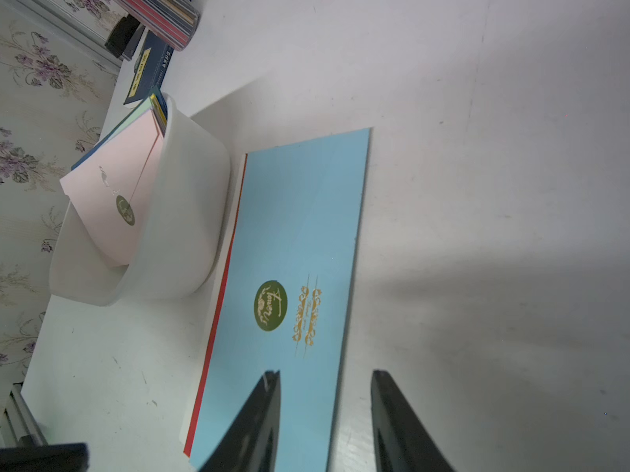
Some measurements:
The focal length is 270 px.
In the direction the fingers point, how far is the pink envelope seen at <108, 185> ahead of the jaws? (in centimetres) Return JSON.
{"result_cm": 19.3}
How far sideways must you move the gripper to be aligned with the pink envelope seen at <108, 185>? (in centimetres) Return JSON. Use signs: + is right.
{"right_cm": -21.4}
